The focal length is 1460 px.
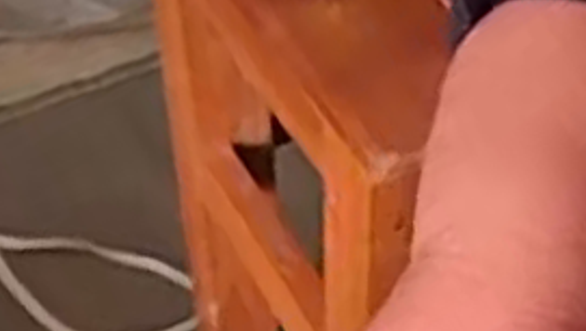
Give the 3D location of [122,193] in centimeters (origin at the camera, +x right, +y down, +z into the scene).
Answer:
(-13.1, 2.2, 112.3)

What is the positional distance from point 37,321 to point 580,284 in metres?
0.815

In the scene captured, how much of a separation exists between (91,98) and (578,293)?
96.0 centimetres

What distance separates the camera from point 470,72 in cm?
32.2

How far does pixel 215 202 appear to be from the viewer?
2.585 ft

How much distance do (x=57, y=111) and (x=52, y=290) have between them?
0.649 feet

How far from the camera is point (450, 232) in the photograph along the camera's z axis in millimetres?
291

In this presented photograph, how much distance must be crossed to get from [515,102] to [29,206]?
837 millimetres

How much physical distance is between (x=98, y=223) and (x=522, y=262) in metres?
0.847

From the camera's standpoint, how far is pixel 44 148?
1161 millimetres

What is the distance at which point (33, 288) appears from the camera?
106.6 centimetres

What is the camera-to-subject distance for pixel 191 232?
0.819m

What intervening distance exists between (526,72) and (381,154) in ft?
0.700

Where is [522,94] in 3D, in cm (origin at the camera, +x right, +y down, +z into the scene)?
(4.9, -1.5, 31.3)

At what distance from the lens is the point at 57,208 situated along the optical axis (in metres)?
1.107

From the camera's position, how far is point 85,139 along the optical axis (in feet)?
3.827

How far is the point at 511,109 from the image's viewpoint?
0.310 m

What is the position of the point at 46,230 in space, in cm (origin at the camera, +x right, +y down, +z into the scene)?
(-18.5, 4.9, 110.3)
